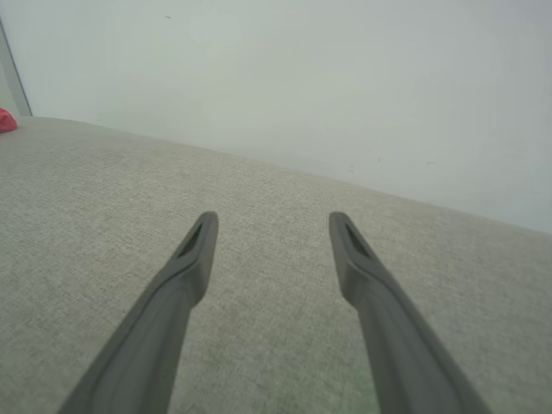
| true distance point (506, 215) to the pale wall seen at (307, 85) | 36 cm |
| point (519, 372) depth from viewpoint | 12 cm |
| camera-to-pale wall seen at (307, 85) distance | 45 cm |
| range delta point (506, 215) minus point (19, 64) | -34 cm |
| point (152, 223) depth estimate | 19 cm |
